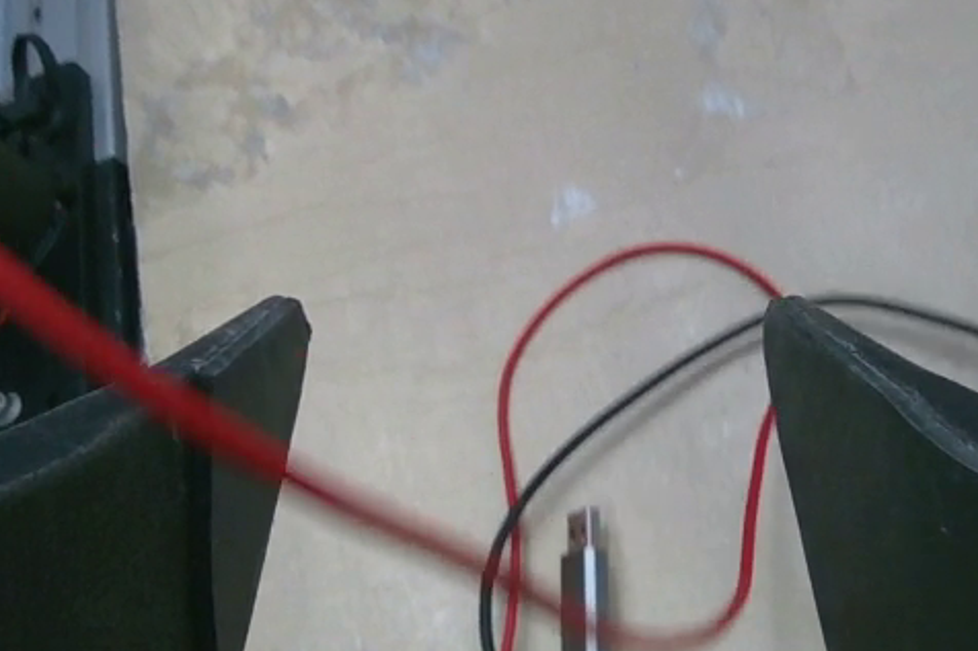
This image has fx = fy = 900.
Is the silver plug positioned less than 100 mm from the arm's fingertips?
No.
